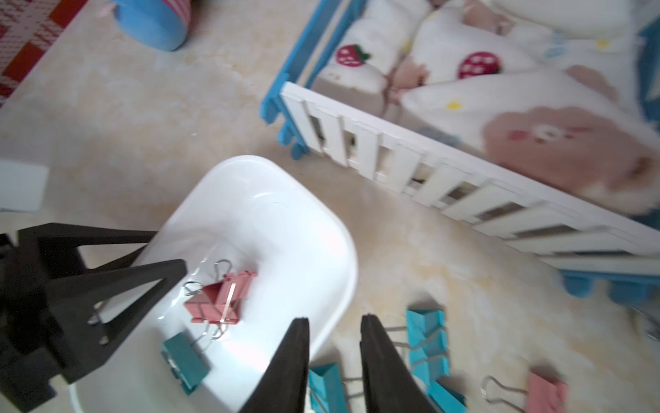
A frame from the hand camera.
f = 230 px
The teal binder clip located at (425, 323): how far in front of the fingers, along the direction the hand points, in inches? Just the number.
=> 3.0
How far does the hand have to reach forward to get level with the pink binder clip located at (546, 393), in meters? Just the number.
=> 0.042
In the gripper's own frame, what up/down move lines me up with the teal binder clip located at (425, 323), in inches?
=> down 3.5
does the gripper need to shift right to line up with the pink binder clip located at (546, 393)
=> yes
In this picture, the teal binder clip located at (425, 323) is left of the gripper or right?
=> right
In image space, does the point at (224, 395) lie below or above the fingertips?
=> below
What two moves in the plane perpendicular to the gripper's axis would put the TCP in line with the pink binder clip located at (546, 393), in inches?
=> right 6.8, down 4.9
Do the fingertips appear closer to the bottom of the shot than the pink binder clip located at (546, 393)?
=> no
